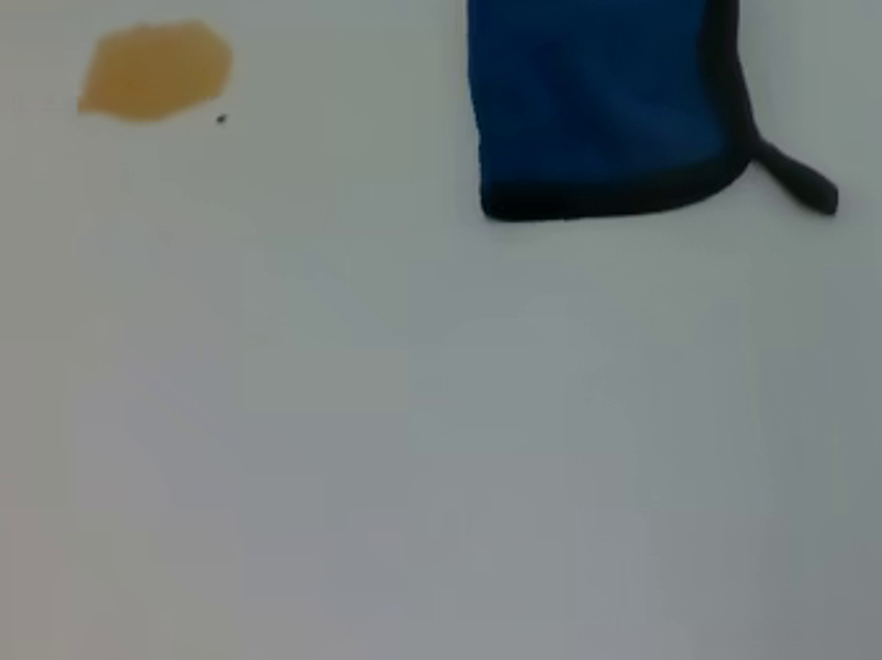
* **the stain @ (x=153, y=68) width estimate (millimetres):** 56
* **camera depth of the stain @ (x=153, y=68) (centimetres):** 62.3
